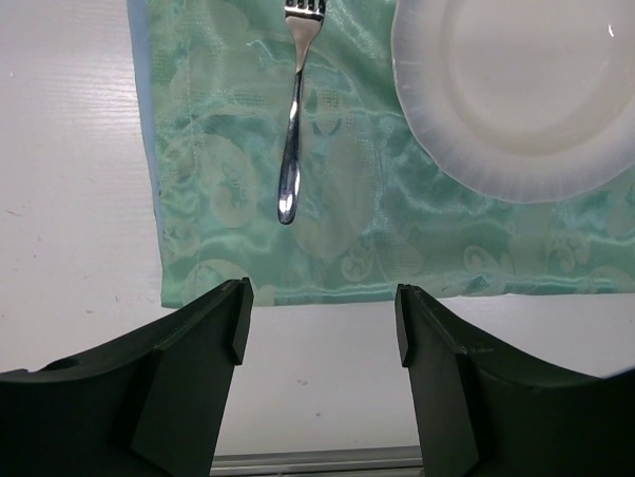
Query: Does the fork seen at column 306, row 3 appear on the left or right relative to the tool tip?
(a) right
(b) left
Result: (b) left
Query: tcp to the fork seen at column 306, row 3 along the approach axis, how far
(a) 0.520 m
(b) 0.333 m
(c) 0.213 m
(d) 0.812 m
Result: (c) 0.213 m
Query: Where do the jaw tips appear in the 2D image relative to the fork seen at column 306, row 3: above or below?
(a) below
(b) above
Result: (a) below
